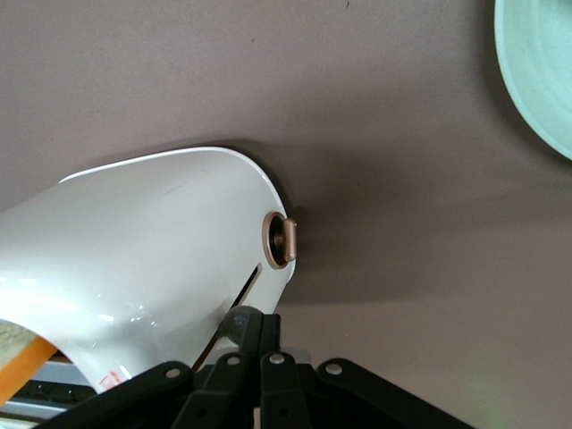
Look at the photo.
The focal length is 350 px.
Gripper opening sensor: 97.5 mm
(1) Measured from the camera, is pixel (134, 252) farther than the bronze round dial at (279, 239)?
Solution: No.
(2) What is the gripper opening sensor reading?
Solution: 97.5 mm
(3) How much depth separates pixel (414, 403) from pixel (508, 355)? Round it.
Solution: 19 centimeters.
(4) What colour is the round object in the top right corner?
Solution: Pale mint green
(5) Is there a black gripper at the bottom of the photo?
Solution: Yes, a black gripper can be seen at the bottom.
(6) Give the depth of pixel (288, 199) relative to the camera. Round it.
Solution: 27 centimeters.
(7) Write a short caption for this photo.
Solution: A robot gripper reaches toward a glossy appliance on a plain surface, with part of a round dish nearby.
